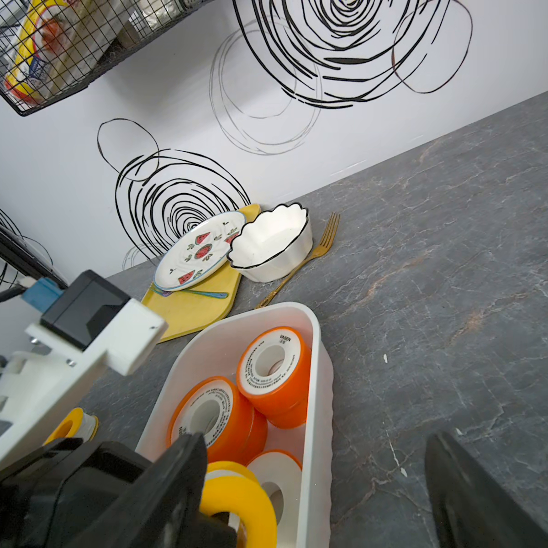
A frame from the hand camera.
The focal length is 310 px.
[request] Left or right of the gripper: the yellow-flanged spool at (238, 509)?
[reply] left
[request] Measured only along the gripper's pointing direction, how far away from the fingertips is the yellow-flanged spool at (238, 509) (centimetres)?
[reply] 2.8 centimetres
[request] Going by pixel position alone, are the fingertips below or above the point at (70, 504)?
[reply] above
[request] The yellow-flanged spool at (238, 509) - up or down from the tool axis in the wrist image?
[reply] down
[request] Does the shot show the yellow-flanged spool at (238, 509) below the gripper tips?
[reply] yes
